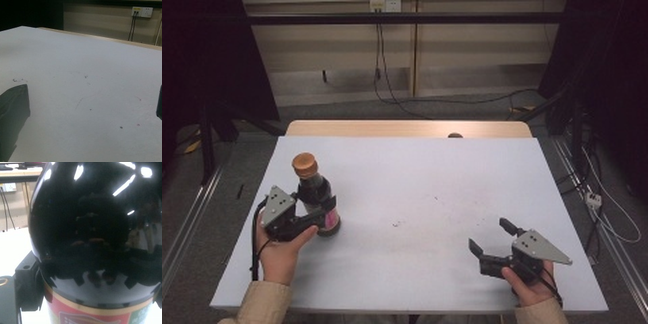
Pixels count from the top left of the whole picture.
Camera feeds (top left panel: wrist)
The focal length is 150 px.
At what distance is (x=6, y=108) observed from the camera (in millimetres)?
67

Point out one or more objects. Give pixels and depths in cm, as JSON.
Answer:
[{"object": "worktop", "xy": [89, 84], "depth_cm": 25.5}]

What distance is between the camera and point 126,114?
0.634 feet

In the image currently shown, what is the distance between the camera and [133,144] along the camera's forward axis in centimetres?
15.6

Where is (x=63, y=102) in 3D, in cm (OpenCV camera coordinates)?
(-2.5, 3.1, 21.6)

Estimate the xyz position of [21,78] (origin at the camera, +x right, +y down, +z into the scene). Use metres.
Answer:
(-0.110, -0.004, 0.273)

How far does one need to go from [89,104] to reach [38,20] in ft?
3.892

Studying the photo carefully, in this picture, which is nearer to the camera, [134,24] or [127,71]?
[127,71]

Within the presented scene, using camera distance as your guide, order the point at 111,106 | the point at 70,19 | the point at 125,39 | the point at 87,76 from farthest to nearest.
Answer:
1. the point at 70,19
2. the point at 125,39
3. the point at 87,76
4. the point at 111,106

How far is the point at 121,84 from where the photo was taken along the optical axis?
0.252 metres

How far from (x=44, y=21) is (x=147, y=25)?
0.917 metres

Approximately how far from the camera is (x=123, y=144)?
0.512 feet

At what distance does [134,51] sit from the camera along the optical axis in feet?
1.249

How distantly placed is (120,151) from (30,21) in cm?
121.5

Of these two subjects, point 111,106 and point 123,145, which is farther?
point 111,106

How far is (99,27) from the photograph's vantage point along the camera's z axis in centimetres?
152.8

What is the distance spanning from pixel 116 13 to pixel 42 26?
697 millimetres

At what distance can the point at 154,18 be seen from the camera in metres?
1.275
